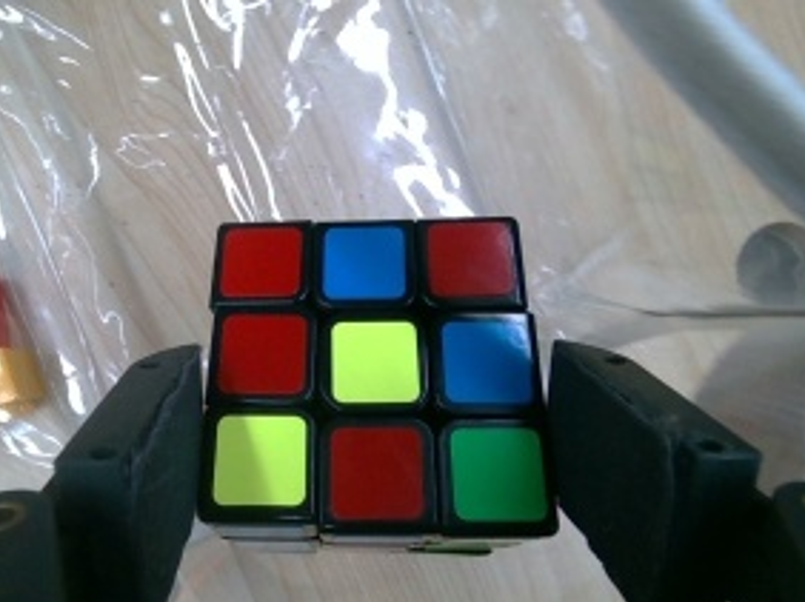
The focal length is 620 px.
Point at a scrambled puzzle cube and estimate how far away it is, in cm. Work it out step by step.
Pixel: (378, 366)
Endpoints: (209, 385), (540, 385)
Span in the image = 540 - 209 = 331 px
Actual span: about 5.4 cm
Distance from the camera = focal length * actual span / span in the image = 620 * 5.4 / 331 = 10.1 cm
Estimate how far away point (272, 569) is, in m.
0.25
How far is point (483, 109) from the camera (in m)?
0.27
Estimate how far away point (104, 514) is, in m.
0.07
